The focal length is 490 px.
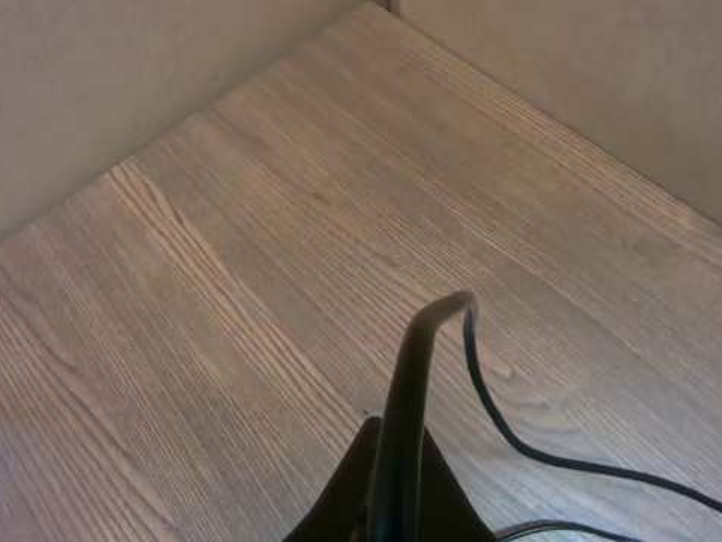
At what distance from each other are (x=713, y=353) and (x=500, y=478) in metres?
0.218

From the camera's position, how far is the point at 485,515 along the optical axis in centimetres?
36.9

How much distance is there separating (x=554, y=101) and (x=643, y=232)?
0.176 metres

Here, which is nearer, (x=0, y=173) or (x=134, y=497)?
(x=134, y=497)

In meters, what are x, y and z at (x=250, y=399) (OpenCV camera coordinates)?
(-0.096, 0.113, 0.438)

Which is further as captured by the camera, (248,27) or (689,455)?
(248,27)

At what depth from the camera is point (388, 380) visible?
429 millimetres

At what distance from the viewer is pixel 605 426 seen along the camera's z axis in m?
0.384

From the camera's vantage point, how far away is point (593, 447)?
14.91 inches

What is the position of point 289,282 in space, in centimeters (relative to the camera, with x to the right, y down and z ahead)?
(-6.9, 1.1, 48.6)

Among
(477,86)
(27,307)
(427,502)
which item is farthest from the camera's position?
(477,86)

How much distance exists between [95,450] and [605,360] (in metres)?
0.448

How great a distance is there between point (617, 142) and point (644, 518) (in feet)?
1.163

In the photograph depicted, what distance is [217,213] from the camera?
536 mm

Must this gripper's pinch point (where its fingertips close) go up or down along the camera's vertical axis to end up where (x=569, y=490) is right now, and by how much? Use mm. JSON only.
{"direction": "down", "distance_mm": 138}

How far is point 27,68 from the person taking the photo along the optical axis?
48.4 cm

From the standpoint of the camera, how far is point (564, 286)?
44.4cm

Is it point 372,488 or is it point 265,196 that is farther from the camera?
point 265,196

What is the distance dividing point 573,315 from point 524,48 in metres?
0.292

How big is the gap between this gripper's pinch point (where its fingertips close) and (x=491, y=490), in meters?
0.328

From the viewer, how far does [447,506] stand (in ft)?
0.200

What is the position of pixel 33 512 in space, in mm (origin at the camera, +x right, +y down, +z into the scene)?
(-267, 198, 421)

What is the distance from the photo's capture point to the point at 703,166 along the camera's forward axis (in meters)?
0.427

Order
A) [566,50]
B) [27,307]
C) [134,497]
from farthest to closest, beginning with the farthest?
[27,307] > [566,50] > [134,497]

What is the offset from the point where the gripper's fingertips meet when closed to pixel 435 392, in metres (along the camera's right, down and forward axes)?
(0.058, 0.070, 0.322)

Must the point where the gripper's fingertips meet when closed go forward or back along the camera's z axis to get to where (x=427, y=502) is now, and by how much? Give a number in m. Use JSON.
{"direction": "back", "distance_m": 0.033}

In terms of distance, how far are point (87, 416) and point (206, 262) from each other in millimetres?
172
